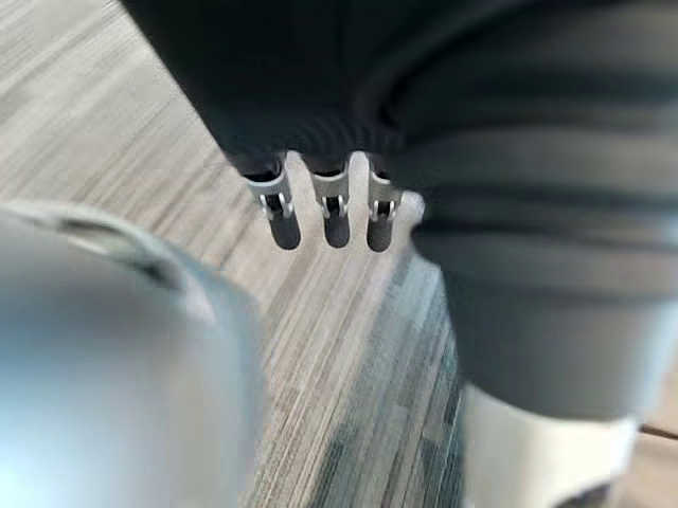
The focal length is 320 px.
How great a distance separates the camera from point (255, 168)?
116mm

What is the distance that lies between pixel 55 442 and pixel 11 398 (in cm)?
2.8

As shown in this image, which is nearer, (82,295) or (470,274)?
(470,274)

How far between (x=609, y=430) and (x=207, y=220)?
521 millimetres

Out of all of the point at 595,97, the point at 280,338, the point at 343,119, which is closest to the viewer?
the point at 595,97

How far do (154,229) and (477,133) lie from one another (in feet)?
1.68

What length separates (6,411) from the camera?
13.4 centimetres

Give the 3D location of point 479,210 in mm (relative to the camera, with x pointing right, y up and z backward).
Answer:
(24, 10, -58)

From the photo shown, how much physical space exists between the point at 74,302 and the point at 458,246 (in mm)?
151

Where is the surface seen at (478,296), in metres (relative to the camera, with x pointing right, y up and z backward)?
(0.025, -0.006, -0.062)

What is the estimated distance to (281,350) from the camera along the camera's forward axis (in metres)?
0.51

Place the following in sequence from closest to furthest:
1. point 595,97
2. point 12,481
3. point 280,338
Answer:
point 595,97 → point 12,481 → point 280,338

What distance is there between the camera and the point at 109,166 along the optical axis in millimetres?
453

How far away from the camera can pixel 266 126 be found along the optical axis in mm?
75

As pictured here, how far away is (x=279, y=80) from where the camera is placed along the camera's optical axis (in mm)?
61

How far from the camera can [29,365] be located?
105 mm

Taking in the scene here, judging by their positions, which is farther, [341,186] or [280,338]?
[280,338]

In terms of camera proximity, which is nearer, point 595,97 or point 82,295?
point 595,97

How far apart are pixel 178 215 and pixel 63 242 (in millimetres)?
351

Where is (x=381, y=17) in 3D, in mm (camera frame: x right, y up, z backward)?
(5, 36, -47)

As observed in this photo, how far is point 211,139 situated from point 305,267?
0.845 feet

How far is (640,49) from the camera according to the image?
1.56 inches

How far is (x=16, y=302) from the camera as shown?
11.3cm
